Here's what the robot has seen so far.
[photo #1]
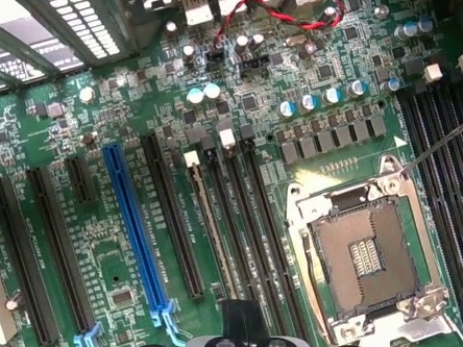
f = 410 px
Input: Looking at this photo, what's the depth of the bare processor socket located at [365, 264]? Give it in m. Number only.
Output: 0.236
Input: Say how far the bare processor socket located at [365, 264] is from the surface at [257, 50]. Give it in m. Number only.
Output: 0.134
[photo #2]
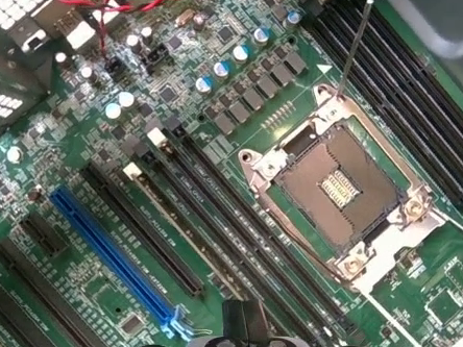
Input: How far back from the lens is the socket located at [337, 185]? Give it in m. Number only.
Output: 0.232
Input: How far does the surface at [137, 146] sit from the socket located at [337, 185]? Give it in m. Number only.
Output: 0.112
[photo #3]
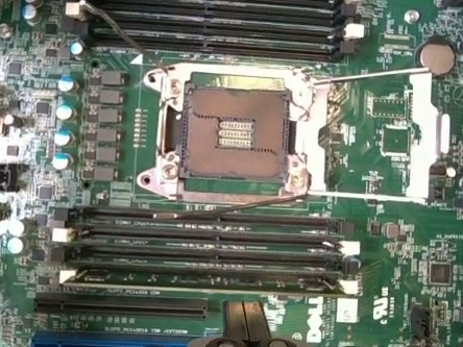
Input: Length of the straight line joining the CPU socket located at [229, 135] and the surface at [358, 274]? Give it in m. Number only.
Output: 0.107
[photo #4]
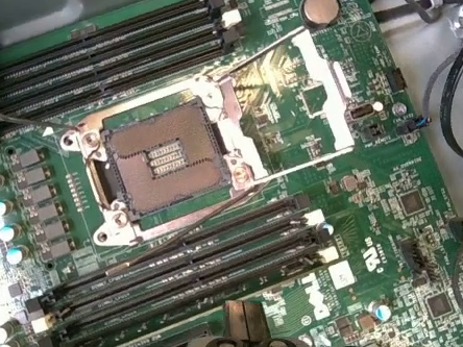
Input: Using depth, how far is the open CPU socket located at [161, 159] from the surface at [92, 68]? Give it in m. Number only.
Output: 0.064
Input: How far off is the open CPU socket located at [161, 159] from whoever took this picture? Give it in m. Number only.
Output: 0.226
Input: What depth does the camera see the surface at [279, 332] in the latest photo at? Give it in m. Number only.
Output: 0.228
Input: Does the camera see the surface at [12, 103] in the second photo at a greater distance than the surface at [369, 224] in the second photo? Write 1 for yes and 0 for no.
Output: 0
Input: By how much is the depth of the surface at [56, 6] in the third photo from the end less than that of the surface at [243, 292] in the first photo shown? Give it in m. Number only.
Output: 0.040
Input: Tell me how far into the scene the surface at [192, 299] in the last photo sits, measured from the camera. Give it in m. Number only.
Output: 0.222
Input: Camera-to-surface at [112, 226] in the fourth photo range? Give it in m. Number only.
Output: 0.219
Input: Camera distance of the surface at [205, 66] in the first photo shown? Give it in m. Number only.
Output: 0.223
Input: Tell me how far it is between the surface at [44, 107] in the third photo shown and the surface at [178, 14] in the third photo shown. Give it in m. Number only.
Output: 0.090
